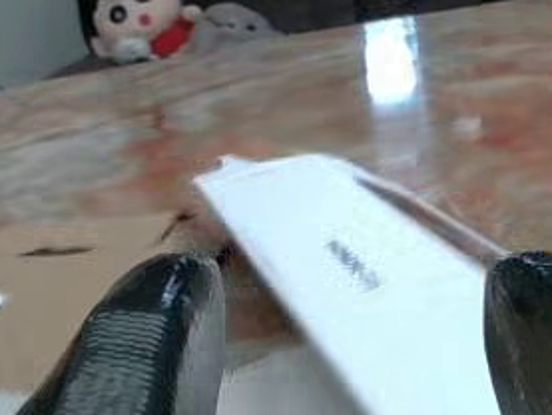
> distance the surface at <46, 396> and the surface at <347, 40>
about 83.7 centimetres
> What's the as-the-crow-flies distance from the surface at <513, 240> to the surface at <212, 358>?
about 28.6 centimetres
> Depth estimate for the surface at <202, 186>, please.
about 38.0 centimetres
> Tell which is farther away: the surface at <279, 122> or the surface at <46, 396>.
the surface at <279, 122>
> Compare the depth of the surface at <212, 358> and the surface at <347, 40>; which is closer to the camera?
the surface at <212, 358>
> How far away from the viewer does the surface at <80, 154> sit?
about 63.3 centimetres
